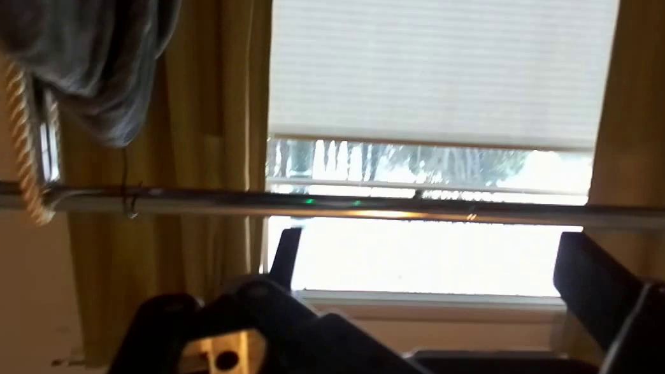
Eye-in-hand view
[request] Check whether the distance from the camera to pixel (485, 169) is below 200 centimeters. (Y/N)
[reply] Y
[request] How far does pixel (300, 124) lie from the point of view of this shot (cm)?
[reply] 125 centimeters
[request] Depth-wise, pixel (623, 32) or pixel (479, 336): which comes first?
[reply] pixel (623, 32)
